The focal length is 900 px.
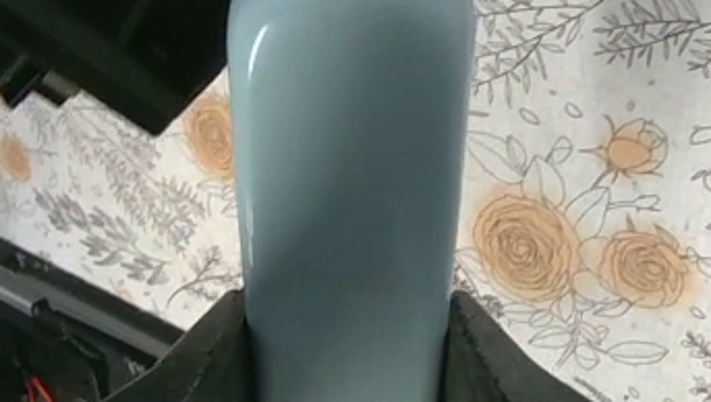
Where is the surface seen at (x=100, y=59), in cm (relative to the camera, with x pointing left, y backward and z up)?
(4.5, -15.9, 2.5)

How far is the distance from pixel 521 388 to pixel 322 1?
0.05 meters

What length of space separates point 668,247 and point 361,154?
18.8 centimetres

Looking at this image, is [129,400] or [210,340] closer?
[129,400]

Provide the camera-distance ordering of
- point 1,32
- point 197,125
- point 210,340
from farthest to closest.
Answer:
point 197,125 → point 1,32 → point 210,340

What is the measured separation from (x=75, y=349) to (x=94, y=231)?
0.08 metres

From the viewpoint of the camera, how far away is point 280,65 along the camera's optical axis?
10.3 centimetres

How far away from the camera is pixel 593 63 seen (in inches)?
10.41

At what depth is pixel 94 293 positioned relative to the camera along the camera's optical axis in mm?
501

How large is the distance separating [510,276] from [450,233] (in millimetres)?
200

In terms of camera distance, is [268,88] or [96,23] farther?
[96,23]

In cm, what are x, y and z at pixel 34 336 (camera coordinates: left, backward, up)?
(19.6, -54.5, -8.3)

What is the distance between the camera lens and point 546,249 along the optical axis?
29.9 cm

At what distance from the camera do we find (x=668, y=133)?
0.845 feet

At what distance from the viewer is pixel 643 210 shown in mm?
272

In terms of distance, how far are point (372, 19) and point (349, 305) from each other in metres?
0.04

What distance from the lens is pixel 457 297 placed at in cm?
13.7

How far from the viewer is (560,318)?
306 millimetres

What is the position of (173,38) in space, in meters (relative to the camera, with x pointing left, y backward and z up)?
(0.036, -0.176, 0.032)

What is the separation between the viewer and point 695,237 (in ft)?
0.87

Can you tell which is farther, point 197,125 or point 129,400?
point 197,125

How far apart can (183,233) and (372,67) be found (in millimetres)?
335

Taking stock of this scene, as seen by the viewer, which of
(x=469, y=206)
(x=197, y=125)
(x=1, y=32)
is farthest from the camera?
(x=197, y=125)
